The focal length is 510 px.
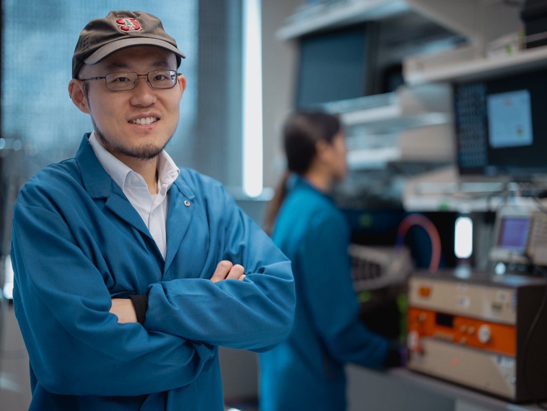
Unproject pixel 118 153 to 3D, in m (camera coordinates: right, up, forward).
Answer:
(-0.32, 0.11, 1.04)

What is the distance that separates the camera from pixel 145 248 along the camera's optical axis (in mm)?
1021

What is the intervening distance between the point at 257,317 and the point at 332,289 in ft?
2.54

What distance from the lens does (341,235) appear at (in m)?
1.81

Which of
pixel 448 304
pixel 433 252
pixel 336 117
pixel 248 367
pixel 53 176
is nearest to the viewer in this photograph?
pixel 53 176

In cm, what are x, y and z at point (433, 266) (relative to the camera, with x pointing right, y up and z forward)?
(78, -29, 247)

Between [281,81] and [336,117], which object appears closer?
[336,117]

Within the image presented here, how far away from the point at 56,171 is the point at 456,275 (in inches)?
50.9

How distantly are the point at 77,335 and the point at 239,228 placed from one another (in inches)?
18.5

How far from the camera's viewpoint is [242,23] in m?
3.15

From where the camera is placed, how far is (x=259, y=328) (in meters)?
1.03

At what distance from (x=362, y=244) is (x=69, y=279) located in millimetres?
1919

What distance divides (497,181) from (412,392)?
0.93m

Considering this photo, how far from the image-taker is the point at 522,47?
1.70m

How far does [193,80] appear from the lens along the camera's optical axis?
3051 mm

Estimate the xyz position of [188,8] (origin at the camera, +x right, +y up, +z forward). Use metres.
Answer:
(-0.51, 1.17, 3.01)

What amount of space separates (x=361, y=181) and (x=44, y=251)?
228 centimetres

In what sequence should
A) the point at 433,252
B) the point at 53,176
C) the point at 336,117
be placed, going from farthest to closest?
1. the point at 433,252
2. the point at 336,117
3. the point at 53,176

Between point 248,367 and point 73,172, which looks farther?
point 248,367

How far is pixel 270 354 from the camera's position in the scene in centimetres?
189

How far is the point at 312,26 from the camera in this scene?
271 cm

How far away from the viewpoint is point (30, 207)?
0.92 m

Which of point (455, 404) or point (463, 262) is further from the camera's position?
point (463, 262)
